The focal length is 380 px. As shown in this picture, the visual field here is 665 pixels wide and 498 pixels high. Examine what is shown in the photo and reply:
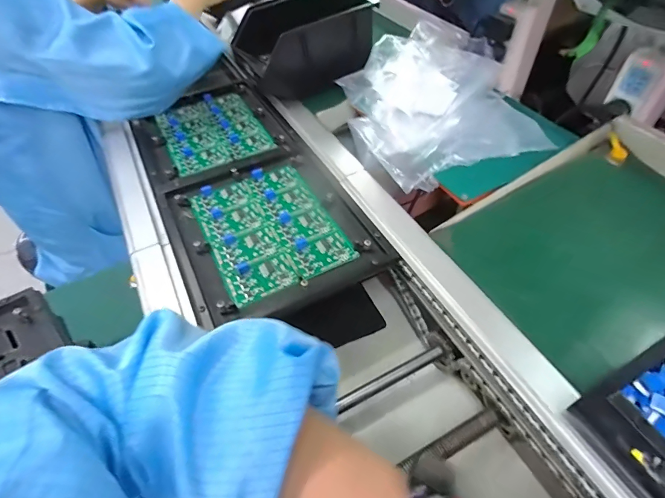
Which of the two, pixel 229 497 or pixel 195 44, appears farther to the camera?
pixel 195 44

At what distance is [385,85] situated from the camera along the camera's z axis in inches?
25.34

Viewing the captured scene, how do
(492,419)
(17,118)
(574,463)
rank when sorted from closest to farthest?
(574,463) < (492,419) < (17,118)

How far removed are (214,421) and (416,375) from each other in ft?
1.105

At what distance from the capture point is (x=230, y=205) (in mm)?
528

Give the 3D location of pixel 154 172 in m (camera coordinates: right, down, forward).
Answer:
(-0.267, -0.115, 0.570)

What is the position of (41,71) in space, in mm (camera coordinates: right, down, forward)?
(-430, -263, 563)

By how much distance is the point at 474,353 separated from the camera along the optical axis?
0.385m

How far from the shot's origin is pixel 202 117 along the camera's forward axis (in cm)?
69.4

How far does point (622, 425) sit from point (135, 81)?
2.342 ft

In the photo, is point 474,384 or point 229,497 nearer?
point 229,497

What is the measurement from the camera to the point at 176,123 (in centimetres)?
67.8

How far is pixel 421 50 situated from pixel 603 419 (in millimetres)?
606

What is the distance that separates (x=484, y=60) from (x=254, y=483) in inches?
26.95

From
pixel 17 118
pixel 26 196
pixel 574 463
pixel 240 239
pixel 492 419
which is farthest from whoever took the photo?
pixel 26 196

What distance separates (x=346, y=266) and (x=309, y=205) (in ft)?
0.390

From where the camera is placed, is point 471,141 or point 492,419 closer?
point 492,419

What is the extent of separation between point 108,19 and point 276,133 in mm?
281

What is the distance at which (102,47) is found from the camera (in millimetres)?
544

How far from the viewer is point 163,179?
558mm

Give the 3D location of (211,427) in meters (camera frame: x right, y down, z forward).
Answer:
(-0.060, 0.089, 0.190)

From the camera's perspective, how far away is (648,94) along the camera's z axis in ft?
1.706

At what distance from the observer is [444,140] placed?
524mm
